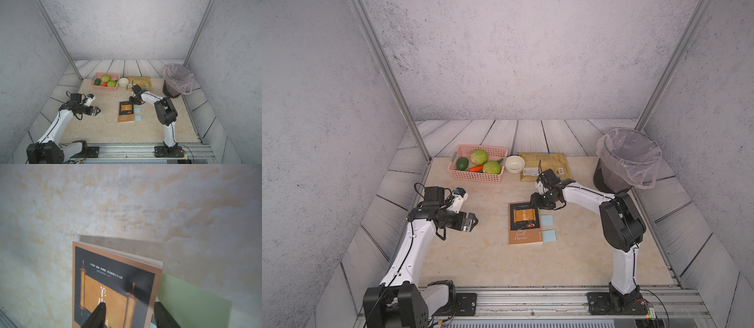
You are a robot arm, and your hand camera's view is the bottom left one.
What's the camera depth reading for the green sticky note at x=191, y=299, in mm? Answer: About 107mm from the camera.
How far away does the surface at x=32, y=207 sit from the point where this was shot, in mm? Answer: The surface at x=32, y=207 sits about 209mm away.
Quick one: depth of the cover at x=113, y=284, in mm? Answer: It's roughly 118mm from the lens.
Can you tell how far the surface at x=93, y=306 is from the camera, in mm? Answer: Somewhere near 141mm.
